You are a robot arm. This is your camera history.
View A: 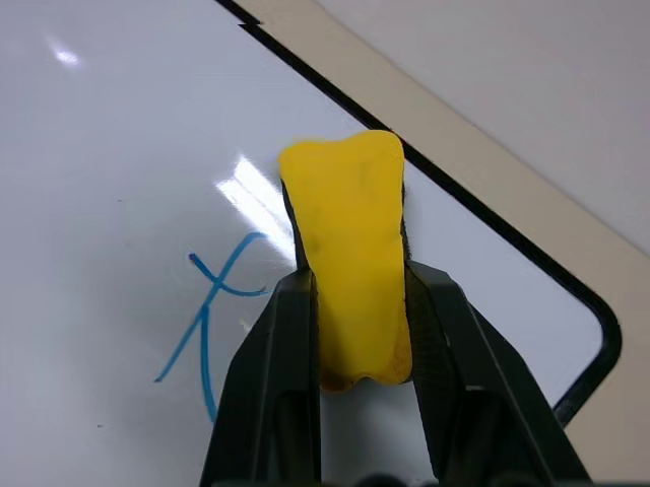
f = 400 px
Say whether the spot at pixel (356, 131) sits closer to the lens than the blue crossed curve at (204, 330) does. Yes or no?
No

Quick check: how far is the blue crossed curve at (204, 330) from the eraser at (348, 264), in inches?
2.3

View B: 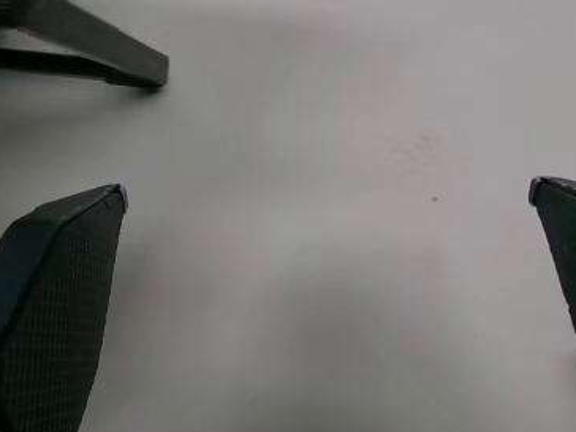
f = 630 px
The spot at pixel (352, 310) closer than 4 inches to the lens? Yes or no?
No

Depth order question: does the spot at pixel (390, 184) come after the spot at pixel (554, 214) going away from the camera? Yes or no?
Yes

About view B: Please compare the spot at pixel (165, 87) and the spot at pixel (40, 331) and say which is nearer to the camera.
spot at pixel (40, 331)

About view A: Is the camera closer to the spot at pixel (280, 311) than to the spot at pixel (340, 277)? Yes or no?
Yes

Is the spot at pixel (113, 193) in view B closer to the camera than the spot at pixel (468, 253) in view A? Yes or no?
Yes

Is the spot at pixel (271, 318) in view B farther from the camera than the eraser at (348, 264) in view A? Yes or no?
Yes

